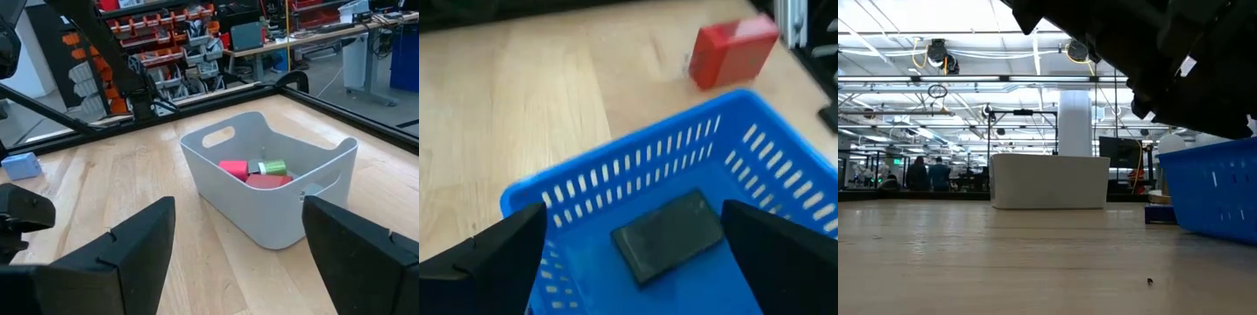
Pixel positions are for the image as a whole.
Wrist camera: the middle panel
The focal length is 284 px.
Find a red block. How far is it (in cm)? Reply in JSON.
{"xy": [731, 52], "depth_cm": 21.7}
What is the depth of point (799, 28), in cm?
27.0
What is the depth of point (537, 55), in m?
0.276
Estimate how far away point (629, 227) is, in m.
0.168
